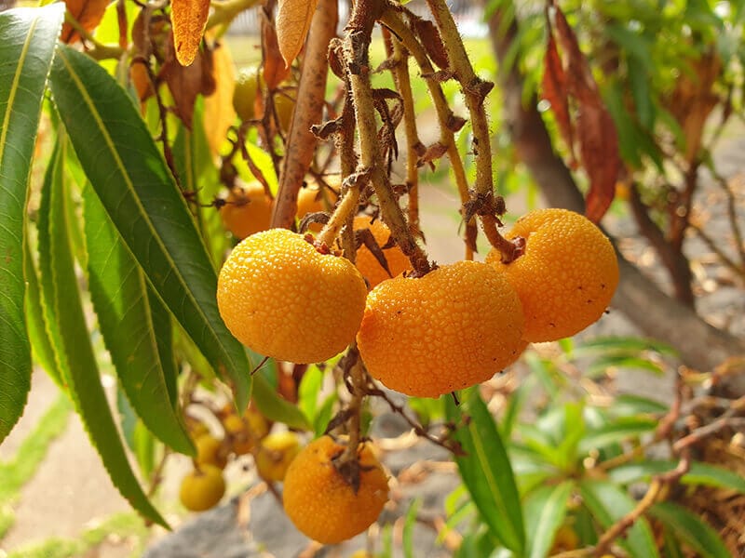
Along the camera's viewing axis, the surface at [494, 352] is 5.6 inches out.
The surface at [80, 346] and the surface at [401, 339] differ in depth, and the closer of them is the surface at [401, 339].
The orange fruit at [440, 328] has a depth from the camera of 5.6 inches.
